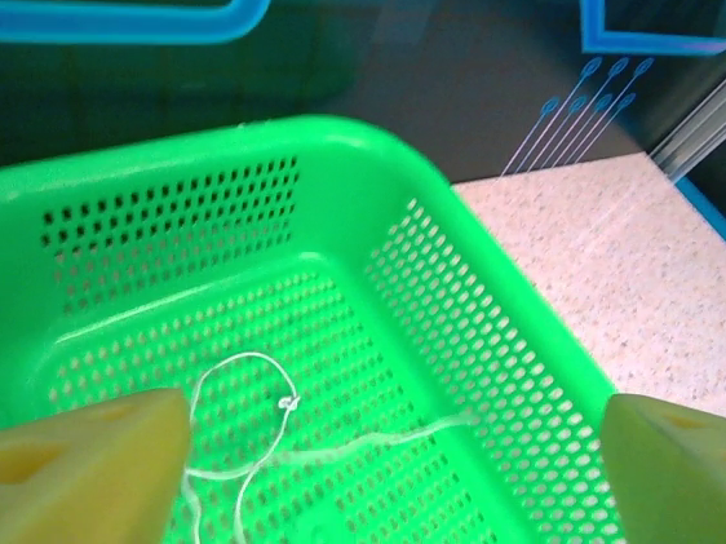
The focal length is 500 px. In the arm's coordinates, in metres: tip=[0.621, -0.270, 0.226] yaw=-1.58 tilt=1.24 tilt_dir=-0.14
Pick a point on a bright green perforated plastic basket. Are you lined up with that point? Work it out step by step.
Bright green perforated plastic basket: pixel (297, 137)
Spot straight below the gripper: below the image
Offset right in the image ~ -0.024 m
Offset up in the image ~ 0.191 m
Image right, in the arm's axes = (cos(yaw), sin(yaw)) = (cos(-1.58), sin(-1.58)) = (-0.009, -1.000)
Image up, in the arm's axes = (-sin(yaw), cos(yaw)) = (1.000, -0.009)
Move = offset right * image right + offset up * image up = -0.024 * (-0.009, -1.000) + 0.191 * (1.000, -0.009) = (0.191, 0.022) m
New position = tip + move = (0.621, -0.270) + (0.191, 0.022) = (0.812, -0.248) m
Distance to move = sqrt(0.191**2 + 0.022**2) = 0.192 m
Lined up (within 0.02 m)? 0.192 >= 0.02, so no
